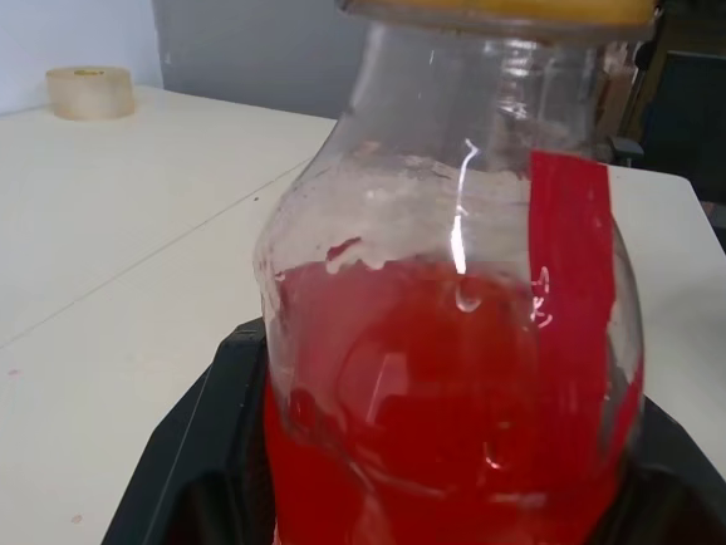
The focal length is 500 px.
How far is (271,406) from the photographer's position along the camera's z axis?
66mm

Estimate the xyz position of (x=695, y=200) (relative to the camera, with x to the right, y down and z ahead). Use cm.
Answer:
(34.3, -7.5, 51.3)

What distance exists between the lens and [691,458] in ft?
0.215

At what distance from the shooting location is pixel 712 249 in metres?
0.415

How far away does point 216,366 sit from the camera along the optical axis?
69 mm

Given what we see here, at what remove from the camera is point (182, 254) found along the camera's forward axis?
1.137 feet

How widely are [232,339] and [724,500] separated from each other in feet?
0.224

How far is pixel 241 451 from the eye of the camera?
6.0 centimetres

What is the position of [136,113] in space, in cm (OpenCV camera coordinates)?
(-30.3, -21.3, 65.9)

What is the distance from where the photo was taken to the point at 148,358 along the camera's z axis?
0.255 meters

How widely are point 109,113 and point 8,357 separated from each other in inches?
18.49

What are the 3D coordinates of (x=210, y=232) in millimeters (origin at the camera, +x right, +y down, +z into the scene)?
(-115, -30, 375)

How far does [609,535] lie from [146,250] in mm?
340

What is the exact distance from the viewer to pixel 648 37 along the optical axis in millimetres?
69

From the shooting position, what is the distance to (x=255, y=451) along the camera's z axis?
6.3 centimetres
